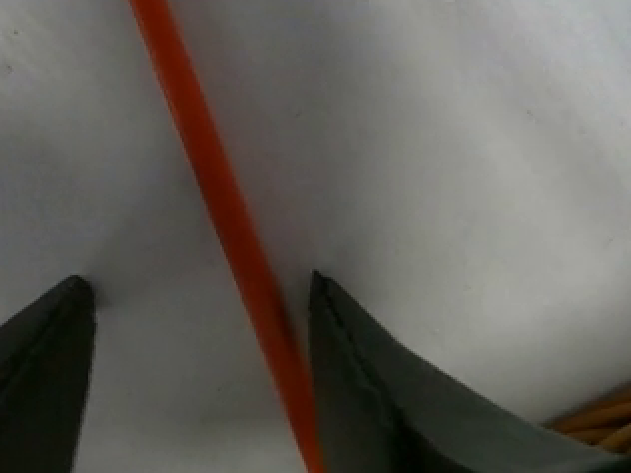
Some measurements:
Is the camera more than 11cm away from the spot at pixel (418, 204)? Reply YES or NO.
YES.
Check which of the spot at pixel (356, 340) and the spot at pixel (496, 264) is farther from the camera.
spot at pixel (496, 264)
Check whether the spot at pixel (116, 388) lies at a greater depth than the spot at pixel (518, 440). Reply YES or NO.
YES.
How far back from the lens is the spot at pixel (494, 354) (cm)? Digits only.
16.0
